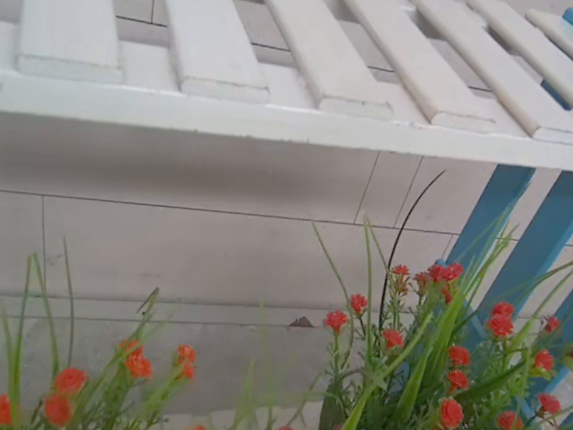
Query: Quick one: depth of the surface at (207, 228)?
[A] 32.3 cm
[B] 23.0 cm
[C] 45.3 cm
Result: C
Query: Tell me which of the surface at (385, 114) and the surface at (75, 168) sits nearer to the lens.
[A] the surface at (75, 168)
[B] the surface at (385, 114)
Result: B
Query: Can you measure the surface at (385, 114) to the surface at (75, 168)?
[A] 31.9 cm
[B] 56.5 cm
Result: A
